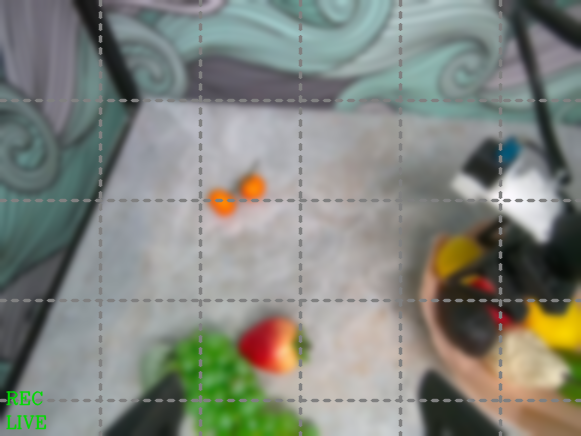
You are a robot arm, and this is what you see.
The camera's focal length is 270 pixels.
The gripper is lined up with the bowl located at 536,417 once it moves 262 millimetres to the right and 218 millimetres down.
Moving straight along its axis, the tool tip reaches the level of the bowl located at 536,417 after 112 millimetres.
